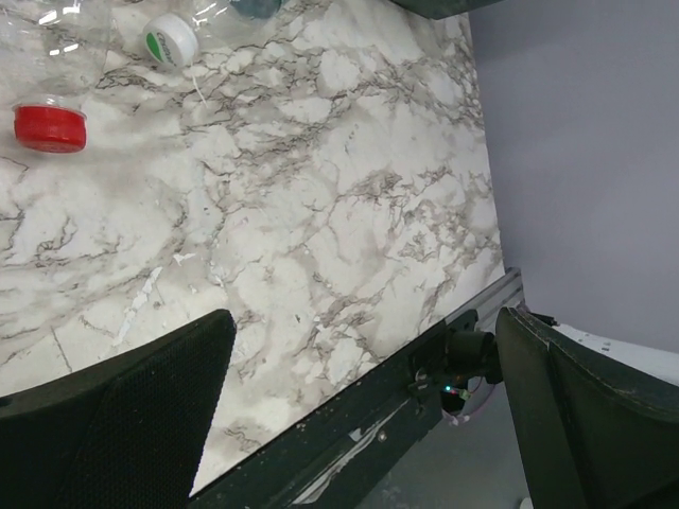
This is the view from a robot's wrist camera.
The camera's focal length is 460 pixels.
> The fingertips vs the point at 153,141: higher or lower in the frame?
Lower.
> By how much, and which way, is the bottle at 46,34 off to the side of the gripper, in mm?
Left 201 millimeters.
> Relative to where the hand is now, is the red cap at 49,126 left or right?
Left.
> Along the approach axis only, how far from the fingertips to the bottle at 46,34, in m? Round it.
0.21 meters.
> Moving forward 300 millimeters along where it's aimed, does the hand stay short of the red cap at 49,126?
No.
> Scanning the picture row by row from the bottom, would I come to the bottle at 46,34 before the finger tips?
No.
